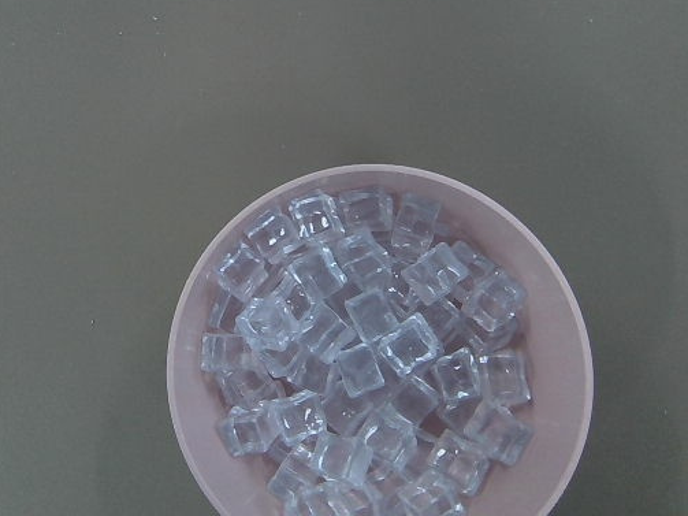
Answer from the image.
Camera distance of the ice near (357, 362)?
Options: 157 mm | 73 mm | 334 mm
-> 334 mm
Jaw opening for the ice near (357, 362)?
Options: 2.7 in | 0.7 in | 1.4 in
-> 0.7 in
